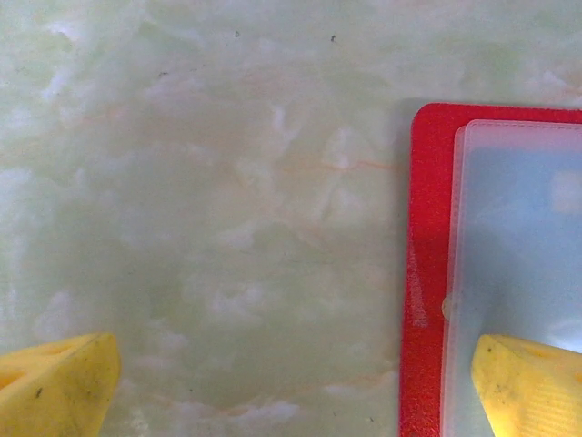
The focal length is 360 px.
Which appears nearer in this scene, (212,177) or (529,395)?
(529,395)

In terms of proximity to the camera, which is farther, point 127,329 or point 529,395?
point 127,329

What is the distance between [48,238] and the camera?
10.1 cm

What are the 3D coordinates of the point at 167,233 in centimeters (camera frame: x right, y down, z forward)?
(-3.5, 0.4, 10.1)

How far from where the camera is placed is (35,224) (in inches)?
3.99

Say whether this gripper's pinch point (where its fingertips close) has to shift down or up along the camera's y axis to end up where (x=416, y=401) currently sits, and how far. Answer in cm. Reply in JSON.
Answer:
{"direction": "down", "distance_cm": 2.0}

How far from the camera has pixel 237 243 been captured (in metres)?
0.101

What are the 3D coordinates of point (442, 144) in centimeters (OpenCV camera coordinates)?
(4.3, -2.1, 10.1)

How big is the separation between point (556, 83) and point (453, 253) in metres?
0.060

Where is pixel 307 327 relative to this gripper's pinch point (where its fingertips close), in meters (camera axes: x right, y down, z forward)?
(0.004, 0.000, 0.003)

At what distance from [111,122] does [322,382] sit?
9.5 cm

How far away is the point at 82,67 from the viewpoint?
105 millimetres

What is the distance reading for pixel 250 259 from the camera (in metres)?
0.100

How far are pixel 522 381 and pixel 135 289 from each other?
3.83 inches

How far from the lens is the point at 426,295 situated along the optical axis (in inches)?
3.85

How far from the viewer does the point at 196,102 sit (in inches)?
4.10

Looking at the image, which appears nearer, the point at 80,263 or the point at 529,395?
the point at 529,395

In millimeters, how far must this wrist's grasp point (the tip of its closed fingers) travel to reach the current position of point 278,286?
13

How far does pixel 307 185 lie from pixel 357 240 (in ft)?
0.069

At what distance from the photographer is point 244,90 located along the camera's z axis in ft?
0.342

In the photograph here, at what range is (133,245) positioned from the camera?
101 millimetres

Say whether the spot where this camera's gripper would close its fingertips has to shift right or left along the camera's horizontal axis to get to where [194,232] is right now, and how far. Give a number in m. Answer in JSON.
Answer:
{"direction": "left", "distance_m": 0.028}

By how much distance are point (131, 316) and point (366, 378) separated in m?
0.067

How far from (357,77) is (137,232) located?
78 mm

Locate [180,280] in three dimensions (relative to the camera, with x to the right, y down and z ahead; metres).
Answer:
(-0.031, 0.018, 0.100)
